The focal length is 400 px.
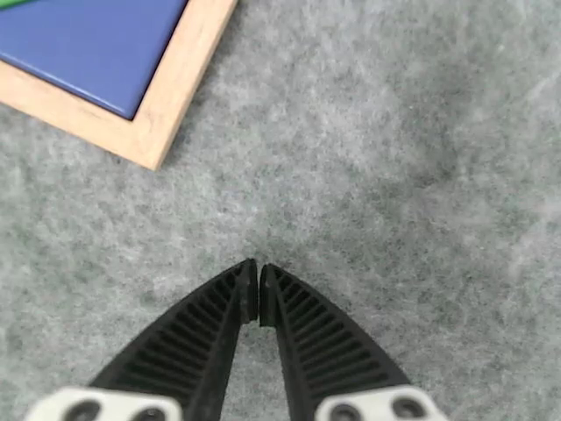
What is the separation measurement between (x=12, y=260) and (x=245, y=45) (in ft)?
0.311

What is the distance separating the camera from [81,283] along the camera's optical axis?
0.398 ft

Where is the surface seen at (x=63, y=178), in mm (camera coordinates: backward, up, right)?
(-118, 8, -63)

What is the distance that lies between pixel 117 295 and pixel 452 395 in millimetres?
121

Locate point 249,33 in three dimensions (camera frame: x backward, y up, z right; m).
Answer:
(-0.122, 0.053, -0.008)

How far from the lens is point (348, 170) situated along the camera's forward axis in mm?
131

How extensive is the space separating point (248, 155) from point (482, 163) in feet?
0.263

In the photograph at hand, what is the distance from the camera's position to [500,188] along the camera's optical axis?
5.46 inches

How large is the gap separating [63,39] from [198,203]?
0.191ft

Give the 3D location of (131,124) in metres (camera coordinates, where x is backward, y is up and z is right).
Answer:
(-0.112, 0.023, -0.041)

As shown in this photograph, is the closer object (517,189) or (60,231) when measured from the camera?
(60,231)

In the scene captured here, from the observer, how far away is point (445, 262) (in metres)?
0.138

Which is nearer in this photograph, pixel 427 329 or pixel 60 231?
pixel 60 231

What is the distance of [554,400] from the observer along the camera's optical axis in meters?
0.150

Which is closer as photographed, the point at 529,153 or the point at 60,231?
the point at 60,231

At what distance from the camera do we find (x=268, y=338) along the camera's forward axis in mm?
131

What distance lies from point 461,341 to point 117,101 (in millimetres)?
137

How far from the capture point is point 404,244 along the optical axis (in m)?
0.135

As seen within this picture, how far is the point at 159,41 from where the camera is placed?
0.366 ft

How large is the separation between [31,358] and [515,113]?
175 mm

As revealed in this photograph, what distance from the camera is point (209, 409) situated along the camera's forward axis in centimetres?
8.2
